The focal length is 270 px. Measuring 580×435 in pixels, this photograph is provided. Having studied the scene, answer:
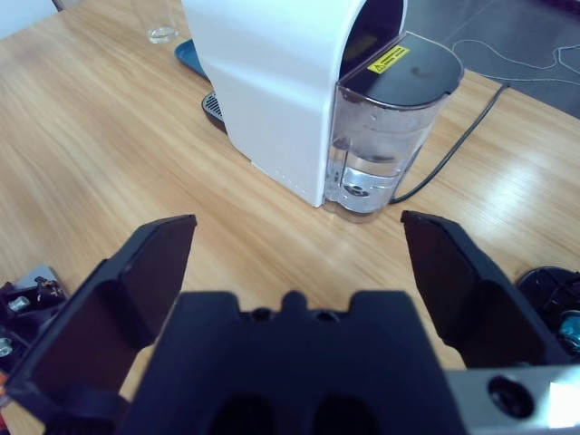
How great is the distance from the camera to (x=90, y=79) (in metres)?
0.50

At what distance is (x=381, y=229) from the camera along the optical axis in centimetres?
33.1

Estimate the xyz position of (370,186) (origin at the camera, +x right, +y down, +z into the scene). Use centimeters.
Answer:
(7.5, -4.5, 27.7)

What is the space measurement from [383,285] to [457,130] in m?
0.29

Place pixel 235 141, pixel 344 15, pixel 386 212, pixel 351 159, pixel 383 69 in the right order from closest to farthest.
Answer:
pixel 344 15, pixel 383 69, pixel 351 159, pixel 386 212, pixel 235 141

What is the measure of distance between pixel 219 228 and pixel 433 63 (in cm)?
27.2

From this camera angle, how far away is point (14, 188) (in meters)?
0.38

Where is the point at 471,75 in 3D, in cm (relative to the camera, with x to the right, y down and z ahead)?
(31.6, -28.0, 48.1)

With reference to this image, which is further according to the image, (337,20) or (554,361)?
(337,20)

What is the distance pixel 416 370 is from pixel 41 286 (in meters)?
0.36

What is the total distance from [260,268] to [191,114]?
30.1 cm

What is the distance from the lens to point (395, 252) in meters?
0.32

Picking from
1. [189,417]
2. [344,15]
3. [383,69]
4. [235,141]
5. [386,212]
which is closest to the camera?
[189,417]

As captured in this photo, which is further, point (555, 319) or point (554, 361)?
point (555, 319)

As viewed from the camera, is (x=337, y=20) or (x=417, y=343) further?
(x=337, y=20)

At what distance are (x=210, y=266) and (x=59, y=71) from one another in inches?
22.22

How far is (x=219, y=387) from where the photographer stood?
44mm

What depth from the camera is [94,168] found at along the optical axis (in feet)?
1.28

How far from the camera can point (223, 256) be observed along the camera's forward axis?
0.32 m

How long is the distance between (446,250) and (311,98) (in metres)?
0.18

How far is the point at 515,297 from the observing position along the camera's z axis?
6.6cm

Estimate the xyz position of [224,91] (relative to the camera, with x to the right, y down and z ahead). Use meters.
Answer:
(-0.084, -0.161, 0.312)

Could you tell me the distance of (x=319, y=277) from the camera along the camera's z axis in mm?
301
